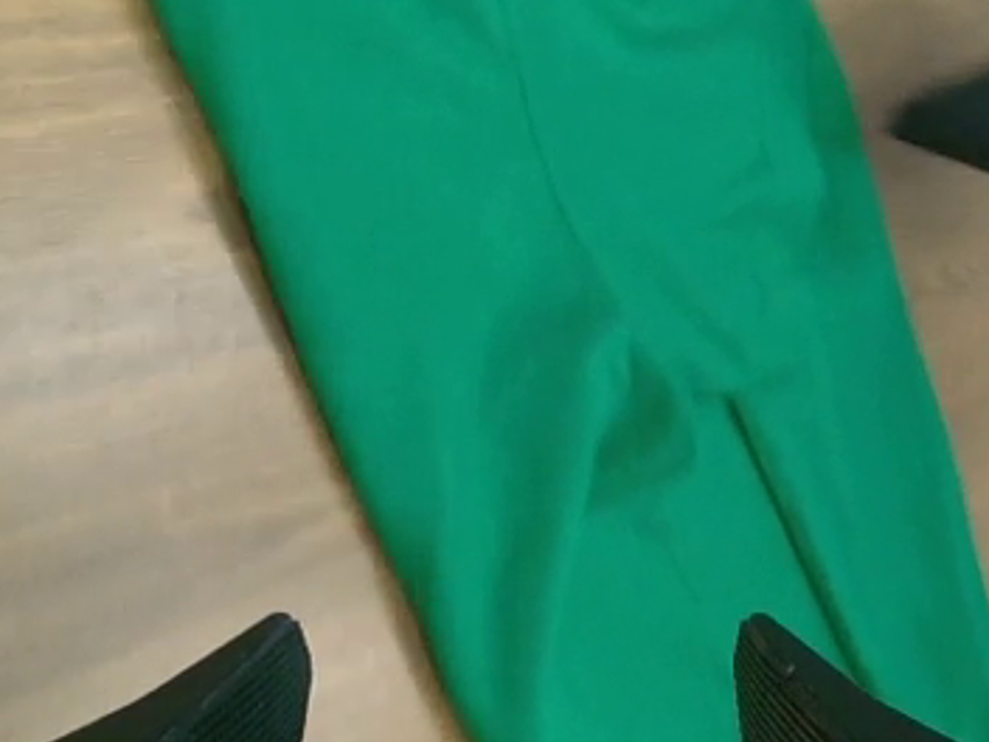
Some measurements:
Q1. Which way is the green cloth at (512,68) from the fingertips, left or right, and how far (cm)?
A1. left by 0.7 cm

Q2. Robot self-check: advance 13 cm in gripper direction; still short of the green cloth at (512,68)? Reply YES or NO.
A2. YES

